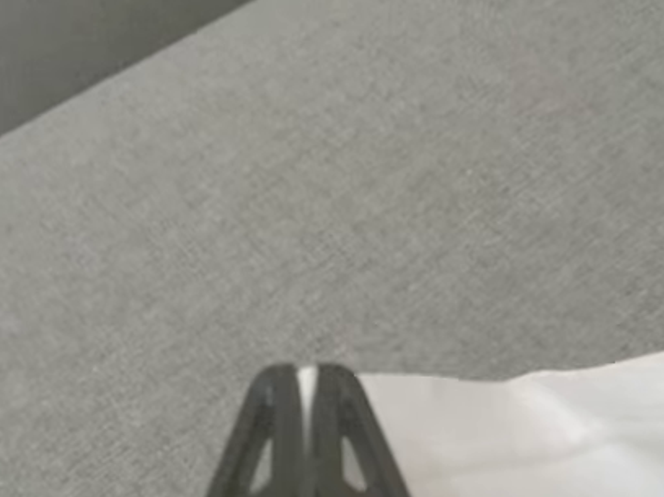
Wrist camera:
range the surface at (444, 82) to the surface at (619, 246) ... 6.6 cm.
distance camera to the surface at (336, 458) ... 8.5 cm.
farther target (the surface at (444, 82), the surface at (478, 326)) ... The surface at (444, 82).
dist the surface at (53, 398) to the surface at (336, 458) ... 10.5 cm.
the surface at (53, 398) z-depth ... 16.9 cm.
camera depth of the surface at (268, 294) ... 18.1 cm.
